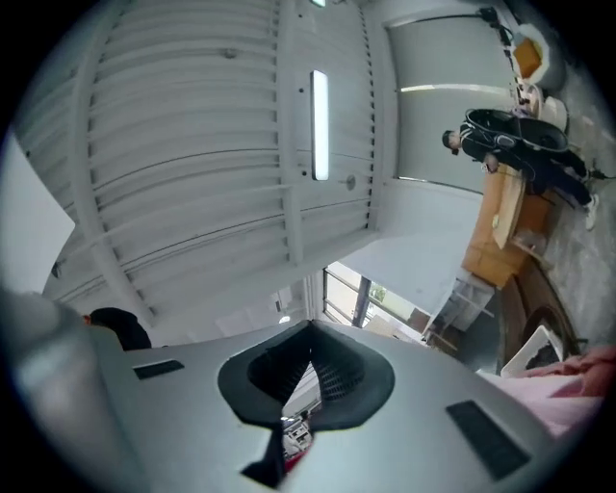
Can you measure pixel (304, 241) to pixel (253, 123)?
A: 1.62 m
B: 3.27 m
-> A: 1.62 m
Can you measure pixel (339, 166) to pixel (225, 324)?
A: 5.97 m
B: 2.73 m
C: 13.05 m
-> A: 5.97 m
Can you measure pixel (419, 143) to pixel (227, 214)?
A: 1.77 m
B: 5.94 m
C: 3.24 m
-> C: 3.24 m
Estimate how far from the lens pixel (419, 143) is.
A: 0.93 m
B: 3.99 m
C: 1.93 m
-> C: 1.93 m
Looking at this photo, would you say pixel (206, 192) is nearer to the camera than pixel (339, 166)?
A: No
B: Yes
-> B: Yes
